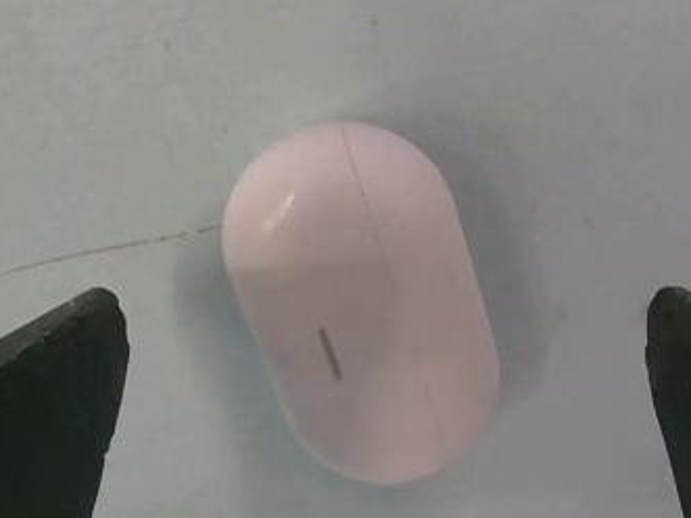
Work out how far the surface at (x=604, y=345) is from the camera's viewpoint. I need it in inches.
About 7.2 in from the camera.
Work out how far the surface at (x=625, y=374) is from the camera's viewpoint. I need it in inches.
About 7.3 in from the camera.
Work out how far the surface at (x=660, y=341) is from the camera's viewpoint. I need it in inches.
About 5.4 in from the camera.
